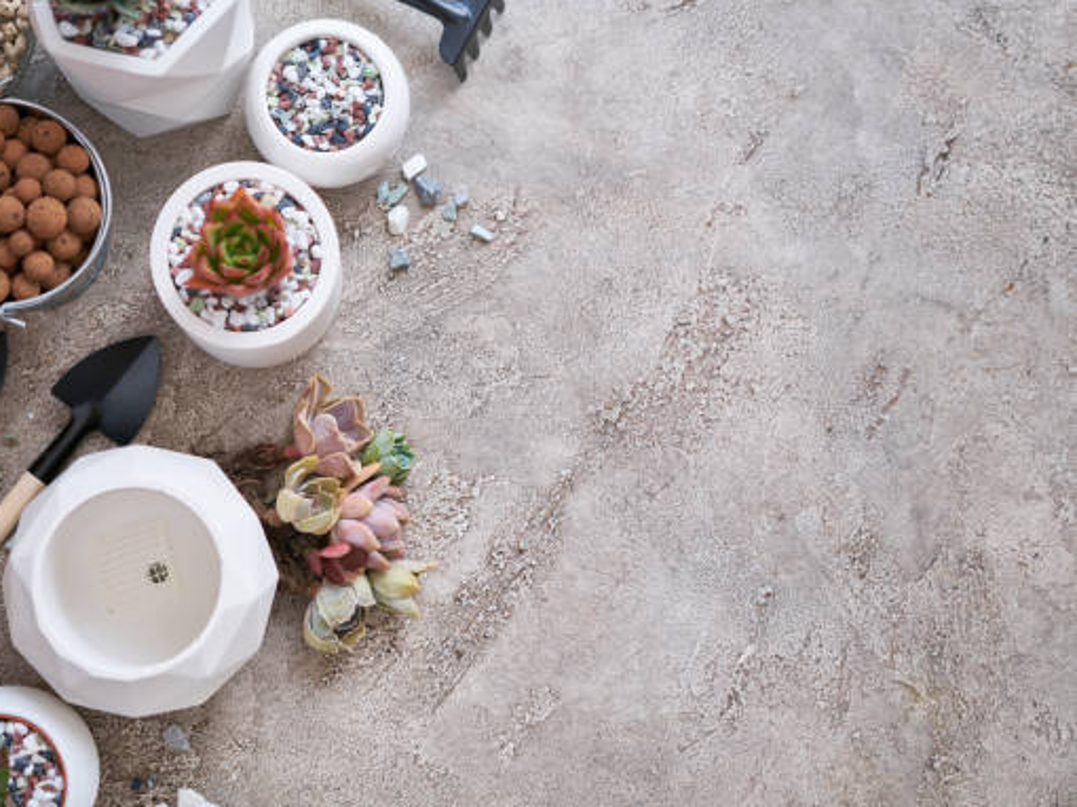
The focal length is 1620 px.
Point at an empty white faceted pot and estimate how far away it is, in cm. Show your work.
Location: (138, 582)
Edge pixels: (45, 679), (233, 486)
Size in the image = sqrt((233 - 45)^2 + (679 - 486)^2) = 269 px
Actual size: about 10.1 cm
Depth = focal length * actual size / size in the image = 1620 * 10.1 / 269 = 60.8 cm
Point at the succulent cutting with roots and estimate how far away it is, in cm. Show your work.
Location: (347, 516)
Edge pixels: (324, 379), (362, 636)
Size in the image = sqrt((362 - 324)^2 + (636 - 379)^2) = 260 px
Actual size: about 10.5 cm
Depth = focal length * actual size / size in the image = 1620 * 10.5 / 260 = 65.4 cm
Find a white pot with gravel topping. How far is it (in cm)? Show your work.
Location: (267, 307)
Edge pixels: (201, 172), (294, 358)
Size in the image = sqrt((294 - 201)^2 + (358 - 172)^2) = 208 px
Actual size: about 8.2 cm
Depth = focal length * actual size / size in the image = 1620 * 8.2 / 208 = 63.9 cm
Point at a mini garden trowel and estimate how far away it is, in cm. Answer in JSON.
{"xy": [91, 404], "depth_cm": 66.7}
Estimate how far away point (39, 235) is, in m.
0.622
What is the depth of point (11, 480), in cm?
67.7
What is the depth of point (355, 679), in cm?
67.8
